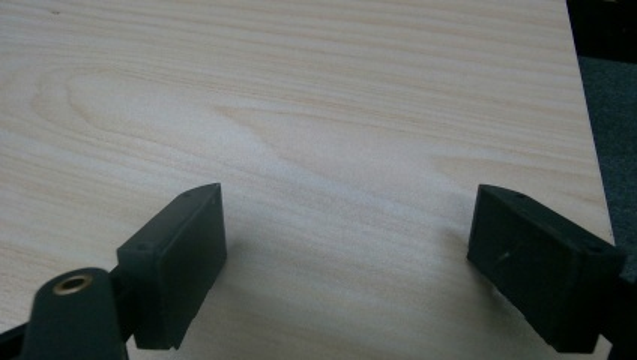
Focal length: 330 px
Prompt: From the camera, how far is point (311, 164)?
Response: About 12.1 cm.

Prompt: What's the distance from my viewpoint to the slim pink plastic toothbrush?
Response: No slim pink plastic toothbrush visible.

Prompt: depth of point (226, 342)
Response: About 9.2 cm.

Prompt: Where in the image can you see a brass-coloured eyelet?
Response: (72, 285)

